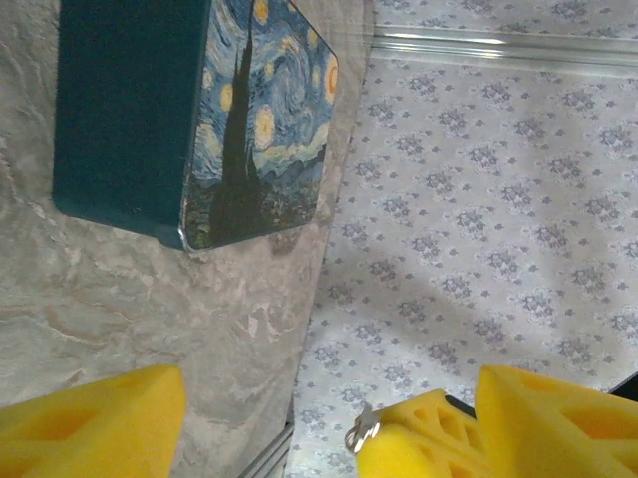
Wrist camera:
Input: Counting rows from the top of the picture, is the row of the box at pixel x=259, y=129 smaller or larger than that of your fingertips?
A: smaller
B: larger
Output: A
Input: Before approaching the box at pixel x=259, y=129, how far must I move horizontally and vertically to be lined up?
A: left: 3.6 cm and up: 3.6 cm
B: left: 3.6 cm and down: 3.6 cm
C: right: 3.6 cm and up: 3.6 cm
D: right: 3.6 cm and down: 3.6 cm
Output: A
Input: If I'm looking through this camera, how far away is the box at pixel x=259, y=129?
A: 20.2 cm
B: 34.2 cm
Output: A
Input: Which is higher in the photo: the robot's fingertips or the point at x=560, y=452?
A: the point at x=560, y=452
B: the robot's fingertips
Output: B
